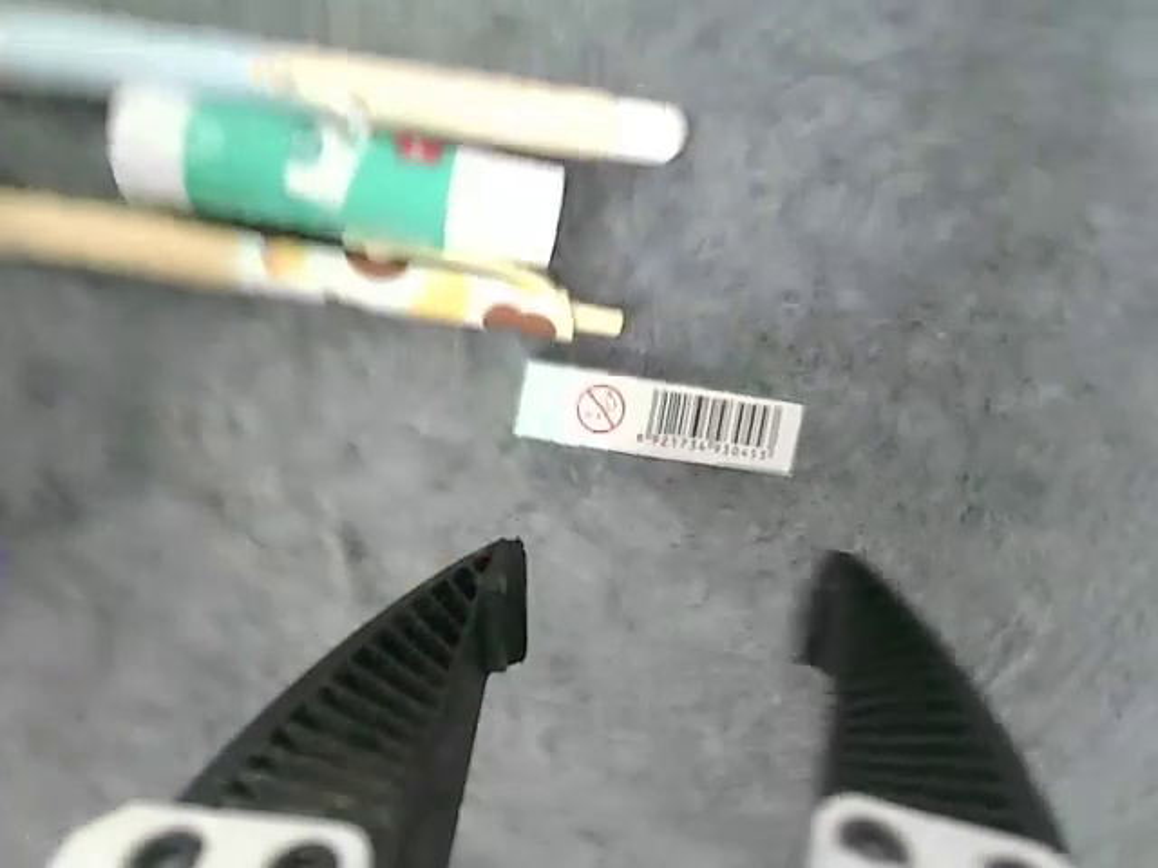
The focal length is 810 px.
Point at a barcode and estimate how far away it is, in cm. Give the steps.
Location: (655, 418)
Endpoints: (650, 415), (778, 431)
Size in pixels = sqrt((778 - 650)^2 + (431 - 415)^2) = 129 px
True size ≈ 2.8 cm
Distance from the camera = focal length * true size / size in pixels = 810 * 2.8 / 129 = 17.6 cm
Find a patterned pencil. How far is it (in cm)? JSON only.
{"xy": [324, 272], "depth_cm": 16.5}
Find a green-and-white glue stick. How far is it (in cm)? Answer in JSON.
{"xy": [335, 176], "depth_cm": 15.5}
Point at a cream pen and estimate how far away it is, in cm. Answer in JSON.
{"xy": [451, 109], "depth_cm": 16.9}
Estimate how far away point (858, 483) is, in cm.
19.7
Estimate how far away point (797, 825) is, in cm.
20.7
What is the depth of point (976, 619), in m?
0.206
